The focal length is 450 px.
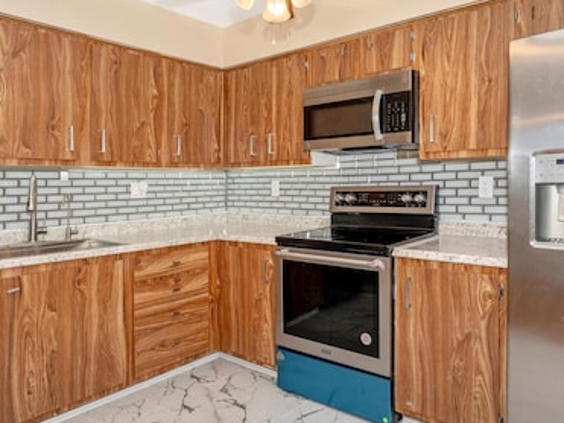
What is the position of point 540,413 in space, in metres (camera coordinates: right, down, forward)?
(1.04, 0.80, 1.79)

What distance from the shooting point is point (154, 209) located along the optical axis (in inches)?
141

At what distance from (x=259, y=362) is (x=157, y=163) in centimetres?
151

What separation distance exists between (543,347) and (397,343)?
28.1 inches

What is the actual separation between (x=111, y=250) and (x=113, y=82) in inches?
42.6

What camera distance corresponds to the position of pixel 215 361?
10.8 feet

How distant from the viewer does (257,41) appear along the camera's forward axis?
10.7 ft

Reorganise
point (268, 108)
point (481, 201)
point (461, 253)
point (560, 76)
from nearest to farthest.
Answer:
point (560, 76) → point (461, 253) → point (481, 201) → point (268, 108)

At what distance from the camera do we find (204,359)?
3.25 m

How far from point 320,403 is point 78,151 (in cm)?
205

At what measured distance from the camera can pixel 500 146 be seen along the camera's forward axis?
2.19m

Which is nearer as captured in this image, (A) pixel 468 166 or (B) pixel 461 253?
(B) pixel 461 253

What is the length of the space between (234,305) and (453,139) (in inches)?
70.1

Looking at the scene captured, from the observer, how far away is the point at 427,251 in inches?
85.4

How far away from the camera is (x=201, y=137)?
135 inches

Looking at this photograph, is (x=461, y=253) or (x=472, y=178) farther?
(x=472, y=178)

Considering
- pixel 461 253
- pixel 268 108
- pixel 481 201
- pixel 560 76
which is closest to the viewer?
pixel 560 76

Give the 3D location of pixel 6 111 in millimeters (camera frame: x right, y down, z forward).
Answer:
(-1463, -538, 2478)

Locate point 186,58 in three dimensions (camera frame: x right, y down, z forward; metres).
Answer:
(-0.69, -1.11, 3.27)

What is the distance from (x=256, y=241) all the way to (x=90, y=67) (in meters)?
1.48

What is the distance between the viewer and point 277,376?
2.87 metres

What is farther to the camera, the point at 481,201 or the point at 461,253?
the point at 481,201

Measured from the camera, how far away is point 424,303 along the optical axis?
2.20m
